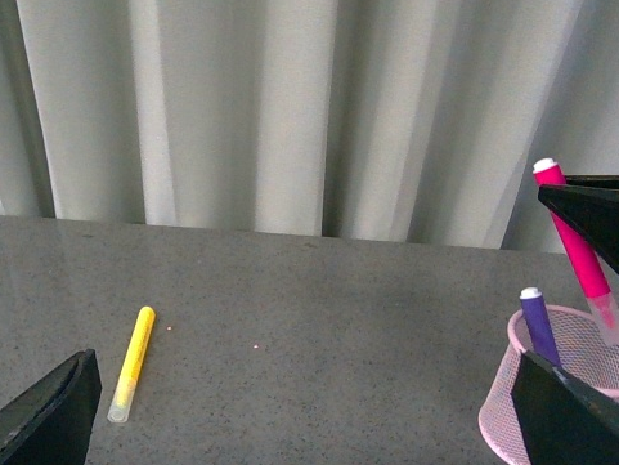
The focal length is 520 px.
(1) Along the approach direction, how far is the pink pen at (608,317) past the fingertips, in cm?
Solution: 19.3
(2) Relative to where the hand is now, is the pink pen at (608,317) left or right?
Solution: right
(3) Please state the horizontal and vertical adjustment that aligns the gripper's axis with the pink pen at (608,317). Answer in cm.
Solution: 22.3 to the right / 12.7 down
